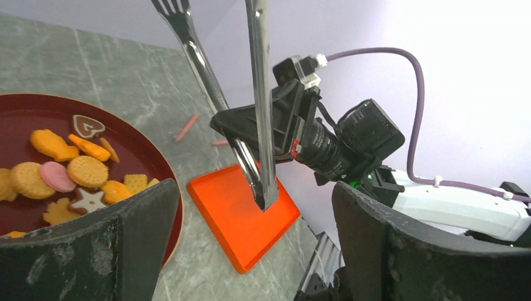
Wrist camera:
How much further along its pointing direction must the tool tip go to reach the level of the dark red plate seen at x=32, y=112? A rough figure will do.
19 cm
Is the target, the dark red plate, left or right of where the fingers are?
Left
